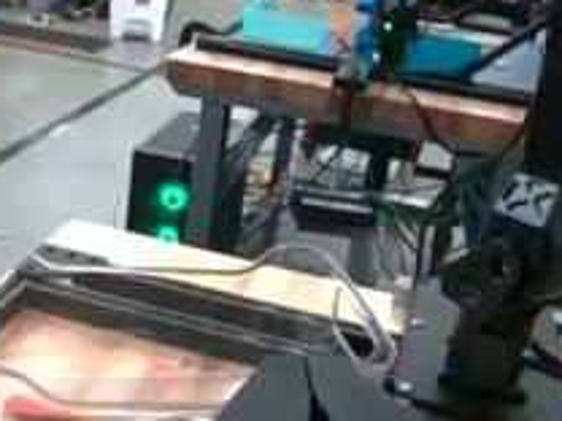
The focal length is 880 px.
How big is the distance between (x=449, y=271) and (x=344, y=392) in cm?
55.5

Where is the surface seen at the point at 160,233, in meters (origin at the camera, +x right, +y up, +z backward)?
(-0.322, -0.062, -2.319)

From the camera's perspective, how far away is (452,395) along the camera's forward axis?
2.083ft

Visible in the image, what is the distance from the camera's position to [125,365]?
648mm

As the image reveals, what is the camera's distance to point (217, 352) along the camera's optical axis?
2.233ft

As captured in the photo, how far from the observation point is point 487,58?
5.882 ft

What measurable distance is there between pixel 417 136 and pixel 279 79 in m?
0.284

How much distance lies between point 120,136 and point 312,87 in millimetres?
2422

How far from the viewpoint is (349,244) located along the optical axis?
2.752 metres

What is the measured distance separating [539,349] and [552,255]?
0.133 m

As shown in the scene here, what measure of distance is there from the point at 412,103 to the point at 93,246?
0.994 meters

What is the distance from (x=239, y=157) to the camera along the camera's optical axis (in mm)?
2149

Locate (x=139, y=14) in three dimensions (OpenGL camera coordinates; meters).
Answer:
(-0.862, 1.179, -5.291)

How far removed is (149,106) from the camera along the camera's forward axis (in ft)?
14.565

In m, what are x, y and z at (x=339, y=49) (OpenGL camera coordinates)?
(0.118, 0.332, -1.843)

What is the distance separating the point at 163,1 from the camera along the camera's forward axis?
5.236 metres

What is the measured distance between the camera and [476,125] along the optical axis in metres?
1.651
